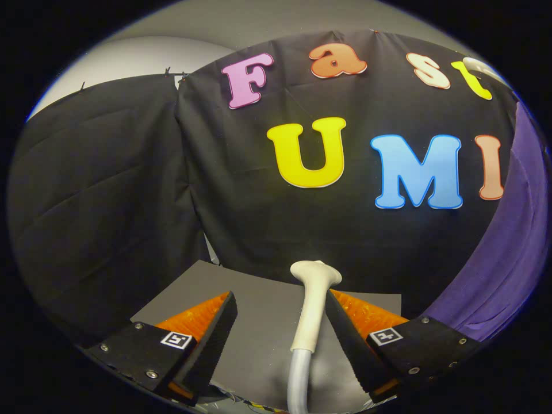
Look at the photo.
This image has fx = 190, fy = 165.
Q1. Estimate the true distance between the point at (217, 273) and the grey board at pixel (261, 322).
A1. 7.4 inches.

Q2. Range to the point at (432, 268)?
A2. 22.0 inches.

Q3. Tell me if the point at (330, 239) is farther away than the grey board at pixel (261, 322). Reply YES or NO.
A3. YES.

